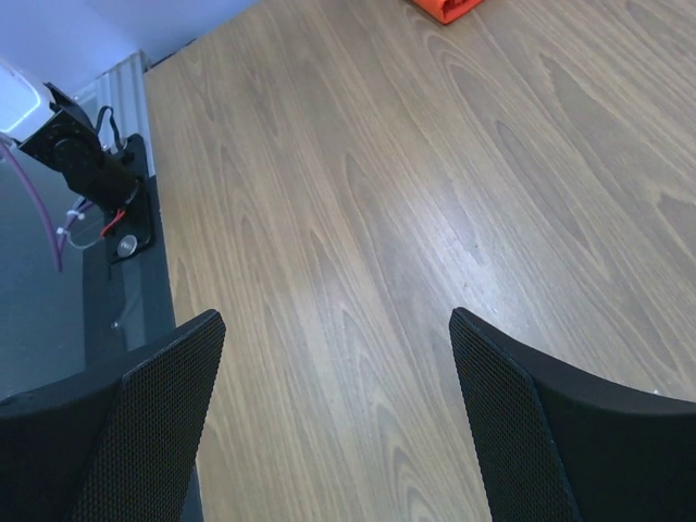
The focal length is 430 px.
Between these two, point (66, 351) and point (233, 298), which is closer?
point (233, 298)

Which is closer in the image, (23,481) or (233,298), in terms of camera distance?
(23,481)

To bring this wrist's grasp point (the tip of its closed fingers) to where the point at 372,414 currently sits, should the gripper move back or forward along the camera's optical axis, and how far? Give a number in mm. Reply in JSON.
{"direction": "forward", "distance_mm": 209}

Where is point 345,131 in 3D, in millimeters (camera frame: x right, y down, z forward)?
(-6, -150, 483)

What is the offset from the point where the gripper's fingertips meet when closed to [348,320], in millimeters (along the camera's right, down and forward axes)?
(3, 32, 248)

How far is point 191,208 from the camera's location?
1.715 ft

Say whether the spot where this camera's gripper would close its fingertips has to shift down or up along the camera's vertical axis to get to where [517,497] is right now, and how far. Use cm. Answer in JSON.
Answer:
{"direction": "down", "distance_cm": 3.1}

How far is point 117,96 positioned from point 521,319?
67.9 cm

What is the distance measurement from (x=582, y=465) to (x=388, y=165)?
15.84 inches

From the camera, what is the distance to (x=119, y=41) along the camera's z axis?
0.689 metres

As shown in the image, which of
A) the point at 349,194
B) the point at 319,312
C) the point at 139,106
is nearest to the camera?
the point at 319,312

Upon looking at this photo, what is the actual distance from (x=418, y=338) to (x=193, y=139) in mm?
406

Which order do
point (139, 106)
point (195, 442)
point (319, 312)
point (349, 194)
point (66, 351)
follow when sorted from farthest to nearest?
point (139, 106)
point (66, 351)
point (349, 194)
point (319, 312)
point (195, 442)

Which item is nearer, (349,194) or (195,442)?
(195,442)

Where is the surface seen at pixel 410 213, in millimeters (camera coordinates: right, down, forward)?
(58, -49, 416)

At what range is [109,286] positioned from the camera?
0.520 metres

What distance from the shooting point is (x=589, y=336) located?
32.4cm

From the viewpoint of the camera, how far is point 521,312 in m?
0.347

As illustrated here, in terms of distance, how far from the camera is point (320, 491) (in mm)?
350

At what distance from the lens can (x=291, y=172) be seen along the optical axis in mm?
488

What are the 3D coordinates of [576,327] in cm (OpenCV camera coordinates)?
(17.5, 4.9, 32.9)

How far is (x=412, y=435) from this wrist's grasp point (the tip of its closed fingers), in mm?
232

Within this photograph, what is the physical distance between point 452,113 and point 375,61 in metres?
0.131

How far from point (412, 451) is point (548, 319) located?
150 millimetres

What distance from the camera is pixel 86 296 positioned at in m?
0.527

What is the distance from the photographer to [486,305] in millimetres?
359

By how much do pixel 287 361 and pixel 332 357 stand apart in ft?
0.148
